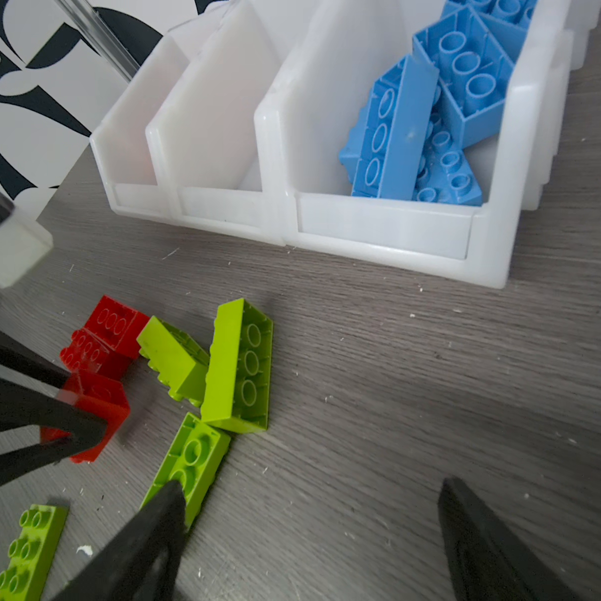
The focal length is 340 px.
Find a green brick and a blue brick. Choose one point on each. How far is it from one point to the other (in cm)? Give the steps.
Green brick: pixel (240, 364), depth: about 18.2 cm
Blue brick: pixel (403, 90), depth: about 15.7 cm
Offset in the image plane: about 14.8 cm
Depth offset = 18.2 - 15.7 = 2.5 cm
Straight-line distance = sqrt(offset in the image plane^2 + depth offset^2) = sqrt(14.8^2 + 2.5^2) = 15.0 cm
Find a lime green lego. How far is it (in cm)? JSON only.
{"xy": [36, 558], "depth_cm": 21.5}
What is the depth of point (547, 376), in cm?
13.5
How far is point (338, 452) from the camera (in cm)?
16.2
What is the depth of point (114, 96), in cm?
67.8
